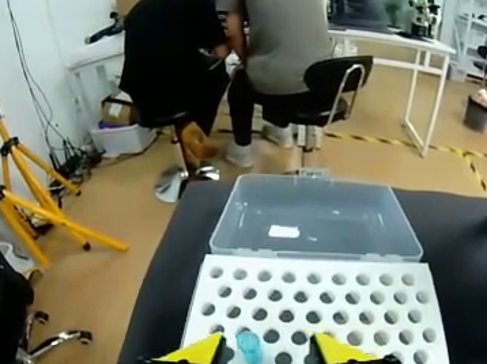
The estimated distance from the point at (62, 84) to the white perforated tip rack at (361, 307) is 2.4 meters.
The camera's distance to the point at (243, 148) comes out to 1.6 meters.
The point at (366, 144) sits 1.7 meters from the camera.
